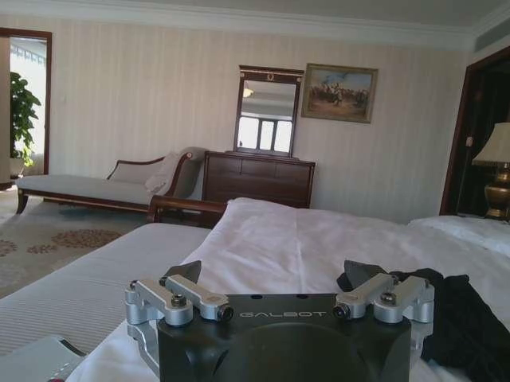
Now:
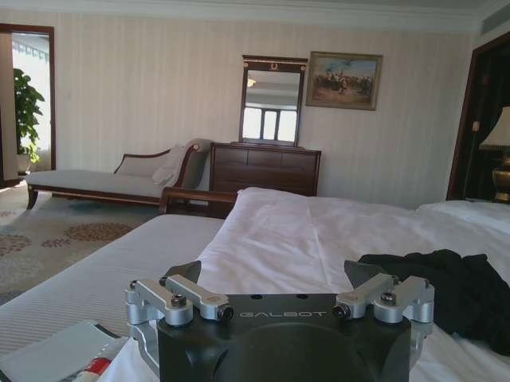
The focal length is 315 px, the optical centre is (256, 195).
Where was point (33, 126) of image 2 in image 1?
[28, 130]
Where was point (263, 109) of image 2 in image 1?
[260, 119]
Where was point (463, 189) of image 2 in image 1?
[456, 204]
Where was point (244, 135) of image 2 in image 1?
[239, 145]
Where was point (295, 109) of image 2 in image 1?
[290, 120]
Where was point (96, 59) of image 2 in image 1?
[93, 65]
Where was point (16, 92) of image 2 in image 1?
[12, 96]
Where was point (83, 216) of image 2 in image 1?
[73, 221]
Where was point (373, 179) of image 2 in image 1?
[367, 192]
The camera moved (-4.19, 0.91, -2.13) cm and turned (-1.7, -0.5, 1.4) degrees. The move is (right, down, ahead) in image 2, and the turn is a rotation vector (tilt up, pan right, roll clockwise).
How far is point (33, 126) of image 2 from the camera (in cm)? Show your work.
In image 1: (28, 130)
Lens distortion: small
Without the rotation = (28, 130) rotated by (1.7, 0.5, -1.4) degrees = (29, 126)
Shift in x = 29 − 33 = -4 px, too small to triangulate
Depth by eye ≈ 470.8 cm
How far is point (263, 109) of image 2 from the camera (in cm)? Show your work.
In image 1: (260, 119)
Lens distortion: small
Without the rotation = (260, 119) rotated by (1.7, 0.5, -1.4) degrees = (261, 109)
Shift in x = 261 − 263 = -2 px, too small to triangulate
Depth by eye ≈ 366.4 cm
